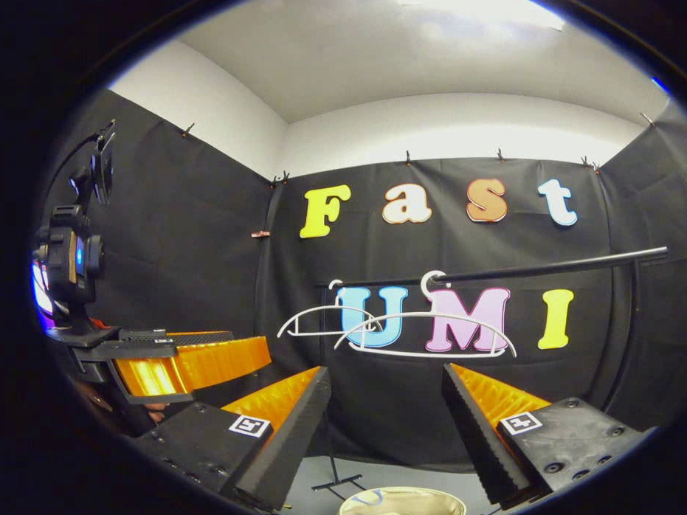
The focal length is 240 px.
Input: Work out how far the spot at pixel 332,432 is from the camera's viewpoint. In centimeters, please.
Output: 87 centimeters
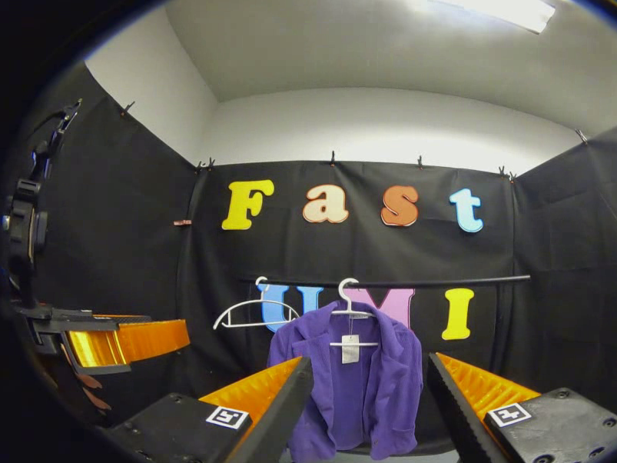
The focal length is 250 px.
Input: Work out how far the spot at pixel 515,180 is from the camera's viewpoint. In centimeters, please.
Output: 106 centimeters
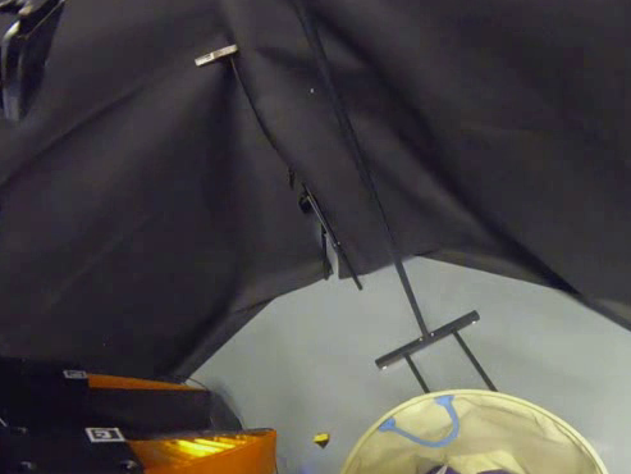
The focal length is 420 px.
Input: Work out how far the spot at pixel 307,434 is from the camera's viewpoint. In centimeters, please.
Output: 82 centimeters
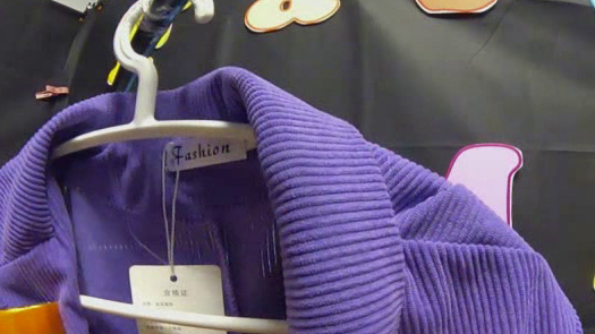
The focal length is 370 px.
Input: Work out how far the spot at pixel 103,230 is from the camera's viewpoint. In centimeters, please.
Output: 16 centimeters
